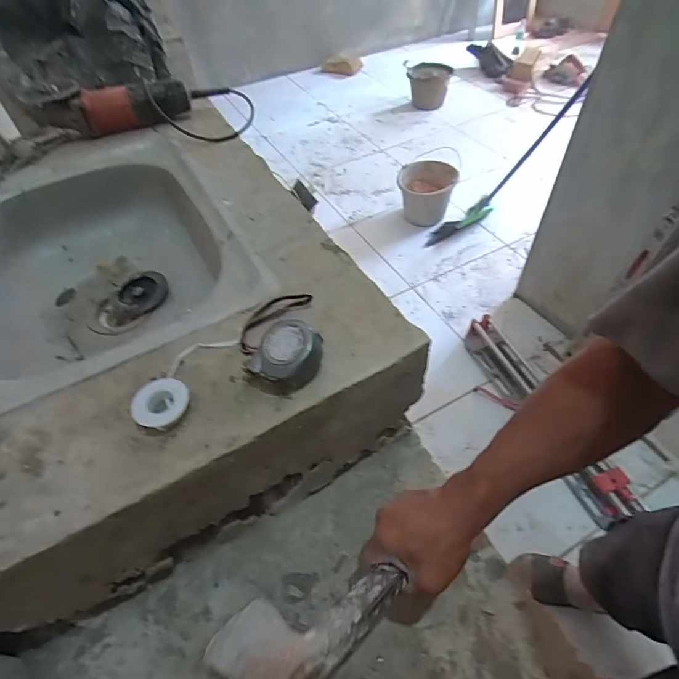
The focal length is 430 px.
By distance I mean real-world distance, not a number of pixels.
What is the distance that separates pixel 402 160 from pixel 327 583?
2426 mm

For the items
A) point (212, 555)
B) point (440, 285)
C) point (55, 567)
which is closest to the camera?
point (55, 567)

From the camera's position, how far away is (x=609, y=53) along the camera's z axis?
3.503ft

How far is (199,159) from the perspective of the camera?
0.737 meters

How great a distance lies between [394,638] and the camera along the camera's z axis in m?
0.447

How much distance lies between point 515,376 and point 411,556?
120.6 centimetres

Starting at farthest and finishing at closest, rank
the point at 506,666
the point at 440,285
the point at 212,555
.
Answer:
the point at 440,285
the point at 212,555
the point at 506,666

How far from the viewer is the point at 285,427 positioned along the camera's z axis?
16.08 inches

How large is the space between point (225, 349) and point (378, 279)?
1.443 metres

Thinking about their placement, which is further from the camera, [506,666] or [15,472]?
[506,666]

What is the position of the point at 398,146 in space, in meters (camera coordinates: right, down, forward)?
(0.355, -1.164, 2.610)

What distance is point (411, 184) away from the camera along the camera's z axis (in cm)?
194.0

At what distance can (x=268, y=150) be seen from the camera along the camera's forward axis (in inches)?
104.04

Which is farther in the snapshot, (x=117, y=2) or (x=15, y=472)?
(x=117, y=2)

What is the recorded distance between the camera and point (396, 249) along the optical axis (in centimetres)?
194.9

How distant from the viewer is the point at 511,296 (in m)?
1.720

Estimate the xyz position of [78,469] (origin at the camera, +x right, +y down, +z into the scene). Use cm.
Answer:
(-23.3, 11.6, 38.6)

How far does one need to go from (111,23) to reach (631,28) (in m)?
1.928

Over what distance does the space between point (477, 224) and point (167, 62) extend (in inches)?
61.11

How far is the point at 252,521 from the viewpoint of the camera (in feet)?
1.622

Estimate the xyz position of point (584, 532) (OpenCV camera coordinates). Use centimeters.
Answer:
(67.5, 53.2, 119.3)

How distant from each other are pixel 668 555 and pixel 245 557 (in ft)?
1.598

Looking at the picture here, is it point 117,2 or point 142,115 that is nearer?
point 142,115
